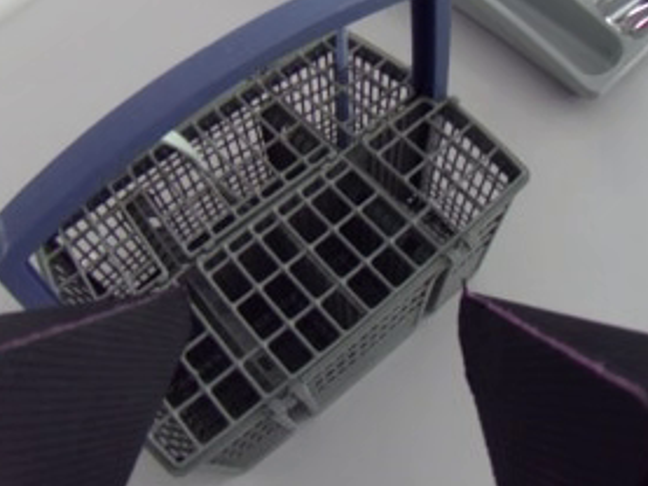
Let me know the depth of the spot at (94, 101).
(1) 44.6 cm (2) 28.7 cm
1
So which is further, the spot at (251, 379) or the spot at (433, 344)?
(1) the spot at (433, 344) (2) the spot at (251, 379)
1
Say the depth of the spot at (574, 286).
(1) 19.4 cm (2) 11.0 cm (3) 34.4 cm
3
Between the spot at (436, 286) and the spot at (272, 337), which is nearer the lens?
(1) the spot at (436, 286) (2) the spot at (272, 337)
2
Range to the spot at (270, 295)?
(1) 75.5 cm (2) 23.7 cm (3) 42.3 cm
2
